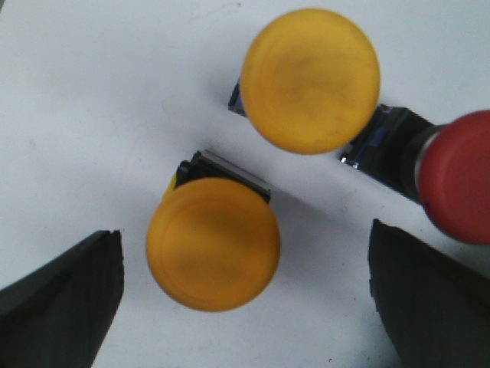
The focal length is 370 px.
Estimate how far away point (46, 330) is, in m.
0.071
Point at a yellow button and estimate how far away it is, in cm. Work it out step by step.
Pixel: (310, 77)
Opposite edges: (240, 81), (379, 81)
Apparent span = 379 - 240 = 139 px
Actual span: about 3.8 cm
Depth = focal length * actual span / apparent span = 370 * 3.8 / 139 = 10.1 cm
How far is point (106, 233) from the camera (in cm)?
10.2
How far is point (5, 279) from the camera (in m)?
0.183
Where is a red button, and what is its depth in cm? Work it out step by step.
Pixel: (455, 169)
Opposite edges: (454, 122), (454, 238)
Apparent span = 238 - 122 = 116 px
Actual span: about 3.3 cm
Depth = focal length * actual span / apparent span = 370 * 3.3 / 116 = 10.5 cm
